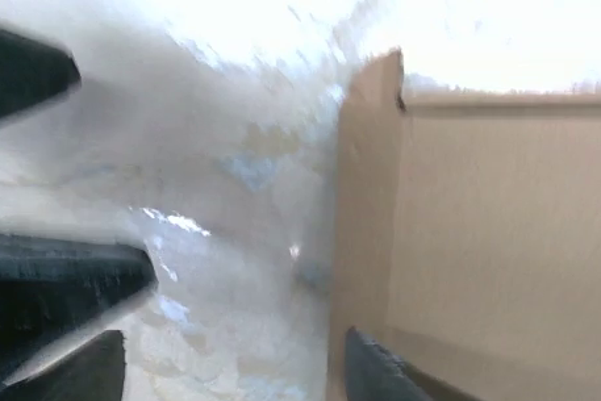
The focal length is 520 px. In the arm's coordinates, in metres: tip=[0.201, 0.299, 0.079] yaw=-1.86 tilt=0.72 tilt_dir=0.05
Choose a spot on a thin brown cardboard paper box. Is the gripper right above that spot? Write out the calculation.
Thin brown cardboard paper box: pixel (492, 263)
Where the gripper would land: (278, 291)
Gap right in the picture: about 0.079 m
Gap up in the picture: about 0.015 m
Picture right, in the arm's axes = (cos(yaw), sin(yaw)) = (cos(-1.86), sin(-1.86)) = (-0.285, -0.958)
Picture up, in the arm's axes = (-sin(yaw), cos(yaw)) = (0.958, -0.285)
Move = gap right * picture right + gap up * picture up = 0.079 * (-0.285, -0.958) + 0.015 * (0.958, -0.285) = (-0.008, -0.080) m
New position = tip + move = (0.201, 0.299) + (-0.008, -0.080) = (0.193, 0.219) m
Distance to move = sqrt((-0.008)^2 + (-0.080)^2) = 0.080 m
Lined up (within 0.02 m)? 0.080 >= 0.02, so no
